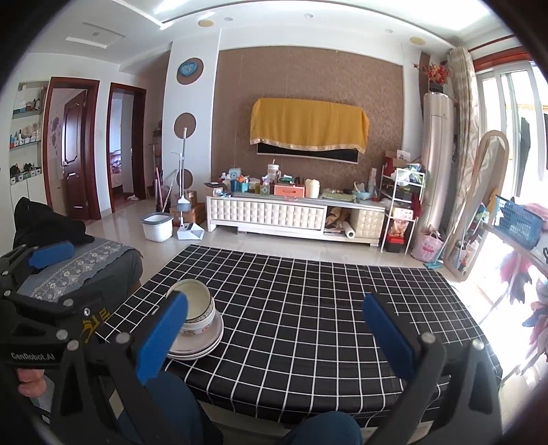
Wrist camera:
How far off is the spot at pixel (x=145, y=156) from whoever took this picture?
Around 2.731 m.
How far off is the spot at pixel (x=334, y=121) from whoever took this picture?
Around 1.750 m.
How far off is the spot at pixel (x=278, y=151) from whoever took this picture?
Around 1.959 m.
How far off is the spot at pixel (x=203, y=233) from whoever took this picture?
Around 1.988 m.
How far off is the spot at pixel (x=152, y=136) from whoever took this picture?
Around 2.759 m.
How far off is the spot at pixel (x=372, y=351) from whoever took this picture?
Around 0.388 m.
